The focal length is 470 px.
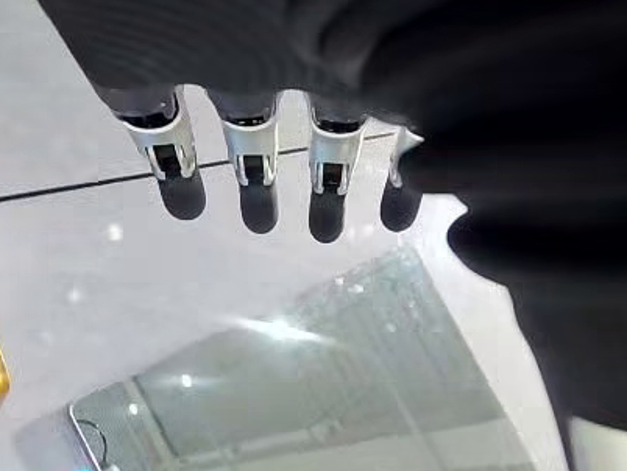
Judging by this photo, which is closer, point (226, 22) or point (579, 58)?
point (579, 58)

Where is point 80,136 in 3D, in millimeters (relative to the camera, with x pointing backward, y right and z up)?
(-516, -250, 105)

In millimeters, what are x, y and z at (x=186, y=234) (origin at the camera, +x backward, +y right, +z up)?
(-547, -147, 0)

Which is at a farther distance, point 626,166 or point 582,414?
point 582,414

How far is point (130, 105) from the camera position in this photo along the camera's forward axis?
106 millimetres

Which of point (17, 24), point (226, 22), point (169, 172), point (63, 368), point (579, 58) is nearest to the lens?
point (579, 58)

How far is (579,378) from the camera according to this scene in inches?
2.90

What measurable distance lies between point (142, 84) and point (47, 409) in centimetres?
38.9

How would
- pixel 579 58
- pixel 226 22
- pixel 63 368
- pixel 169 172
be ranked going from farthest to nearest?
pixel 63 368, pixel 169 172, pixel 226 22, pixel 579 58

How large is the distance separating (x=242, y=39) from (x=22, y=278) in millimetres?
430

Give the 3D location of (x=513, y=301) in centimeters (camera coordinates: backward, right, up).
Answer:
(-7.3, 3.1, -1.0)

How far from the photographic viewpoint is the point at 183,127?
140 mm

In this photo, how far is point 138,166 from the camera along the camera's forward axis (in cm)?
54.7

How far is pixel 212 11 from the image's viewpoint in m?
0.07

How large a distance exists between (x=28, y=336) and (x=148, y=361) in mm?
107

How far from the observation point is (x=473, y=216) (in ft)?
0.24

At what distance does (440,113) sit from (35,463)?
43.0 centimetres

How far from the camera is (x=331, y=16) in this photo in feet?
0.21

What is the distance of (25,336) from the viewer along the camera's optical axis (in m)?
0.40

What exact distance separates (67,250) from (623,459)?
0.47 metres

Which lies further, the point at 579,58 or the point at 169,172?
the point at 169,172

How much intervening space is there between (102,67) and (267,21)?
0.119 ft

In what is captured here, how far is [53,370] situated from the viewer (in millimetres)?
401
